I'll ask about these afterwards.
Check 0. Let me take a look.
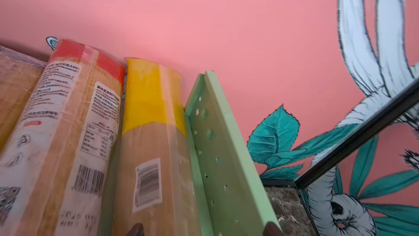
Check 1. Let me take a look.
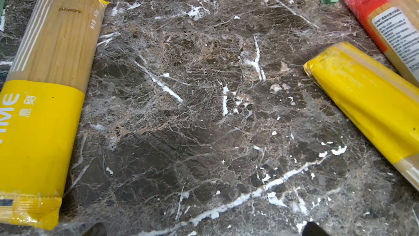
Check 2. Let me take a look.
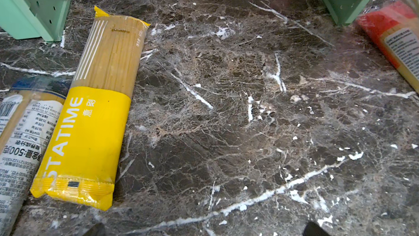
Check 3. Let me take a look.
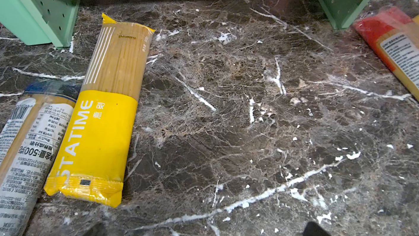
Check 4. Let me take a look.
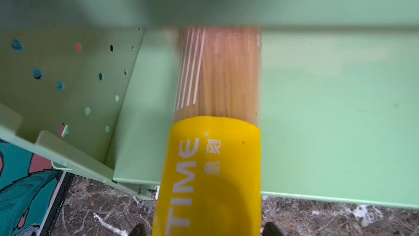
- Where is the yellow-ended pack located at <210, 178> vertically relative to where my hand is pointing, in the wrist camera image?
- 1.8 cm up
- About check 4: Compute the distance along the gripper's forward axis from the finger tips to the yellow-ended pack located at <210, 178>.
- around 1.6 cm
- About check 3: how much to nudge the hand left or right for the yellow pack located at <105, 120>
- 12.0 cm to the left
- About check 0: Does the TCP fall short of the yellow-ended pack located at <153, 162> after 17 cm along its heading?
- no
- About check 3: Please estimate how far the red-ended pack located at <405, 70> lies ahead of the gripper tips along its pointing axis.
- around 24.8 cm
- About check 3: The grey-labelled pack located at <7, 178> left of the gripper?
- yes
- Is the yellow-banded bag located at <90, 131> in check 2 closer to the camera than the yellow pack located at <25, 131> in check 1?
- no
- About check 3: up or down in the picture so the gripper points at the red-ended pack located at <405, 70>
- up
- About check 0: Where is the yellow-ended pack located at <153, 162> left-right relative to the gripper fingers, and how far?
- 4.2 cm to the left
